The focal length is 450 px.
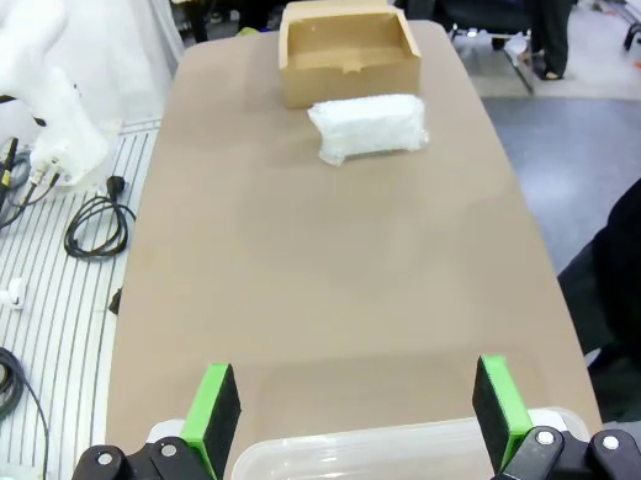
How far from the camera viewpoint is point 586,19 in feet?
9.108

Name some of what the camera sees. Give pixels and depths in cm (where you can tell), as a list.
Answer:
- clear tub (326, 458)
- open cardboard box (349, 43): 87.4 cm

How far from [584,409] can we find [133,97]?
2.174m

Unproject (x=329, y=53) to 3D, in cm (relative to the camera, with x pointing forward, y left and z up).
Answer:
(87.9, -1.5, 38.6)

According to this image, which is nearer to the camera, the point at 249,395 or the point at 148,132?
the point at 249,395

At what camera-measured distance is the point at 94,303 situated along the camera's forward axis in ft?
2.429

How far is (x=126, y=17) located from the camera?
5.395 ft

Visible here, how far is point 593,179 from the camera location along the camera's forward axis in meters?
1.842

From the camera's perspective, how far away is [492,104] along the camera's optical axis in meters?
2.149

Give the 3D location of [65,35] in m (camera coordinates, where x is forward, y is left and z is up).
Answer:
(1.636, 1.146, 0.908)

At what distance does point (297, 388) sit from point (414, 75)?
21.51 inches

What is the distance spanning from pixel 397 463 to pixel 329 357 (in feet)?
0.484

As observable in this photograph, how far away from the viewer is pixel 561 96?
7.194ft

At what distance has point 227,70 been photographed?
88.2cm

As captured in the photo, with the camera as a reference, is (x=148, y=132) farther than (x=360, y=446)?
Yes

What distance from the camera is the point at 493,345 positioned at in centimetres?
50.3

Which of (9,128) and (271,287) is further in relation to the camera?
(9,128)

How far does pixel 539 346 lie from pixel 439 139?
37.5 cm
